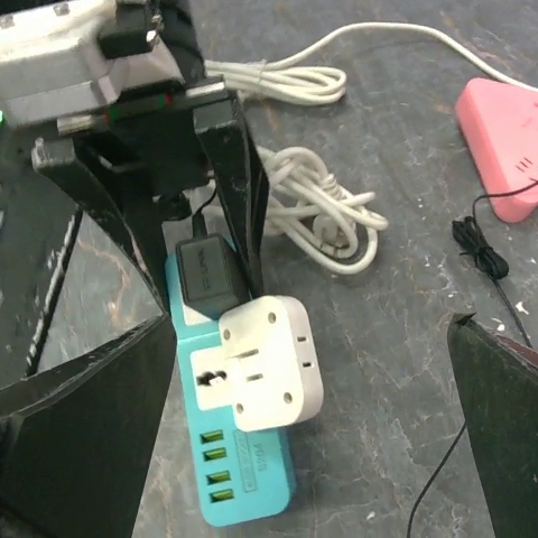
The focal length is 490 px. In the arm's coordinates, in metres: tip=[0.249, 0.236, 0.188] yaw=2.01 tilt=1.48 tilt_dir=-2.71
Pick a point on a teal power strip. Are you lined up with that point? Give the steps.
Teal power strip: pixel (240, 460)
Going straight down, the gripper lands at: (308, 420)
Offset right in the image ≈ -0.036 m
Offset up in the image ≈ -0.011 m
Image right, in the arm's axes = (cos(yaw), sin(yaw)) = (cos(2.01), sin(2.01)) = (-0.425, 0.905)
Image up, in the arm's axes = (-sin(yaw), cos(yaw)) = (-0.905, -0.425)
Move = offset right * image right + offset up * image up = -0.036 * (-0.425, 0.905) + (-0.011) * (-0.905, -0.425) = (0.025, -0.028) m
New position = tip + move = (0.249, 0.236) + (0.025, -0.028) = (0.274, 0.208) m
Distance to move = sqrt(0.025^2 + (-0.028)^2) = 0.038 m
Lined up (within 0.02 m)? 0.038 >= 0.02, so no
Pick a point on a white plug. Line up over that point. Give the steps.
White plug: pixel (274, 374)
Going straight down, the gripper lands at: (308, 420)
Offset right in the image ≈ -0.017 m
Offset up in the image ≈ 0.020 m
Image right, in the arm's axes = (cos(yaw), sin(yaw)) = (cos(2.01), sin(2.01)) = (-0.425, 0.905)
Image up, in the arm's axes = (-sin(yaw), cos(yaw)) = (-0.905, -0.425)
Move = offset right * image right + offset up * image up = -0.017 * (-0.425, 0.905) + 0.020 * (-0.905, -0.425) = (-0.011, -0.024) m
New position = tip + move = (0.249, 0.236) + (-0.011, -0.024) = (0.238, 0.212) m
Distance to move = sqrt((-0.011)^2 + (-0.024)^2) = 0.026 m
Lined up already (within 0.02 m)? 0.026 >= 0.02, so no
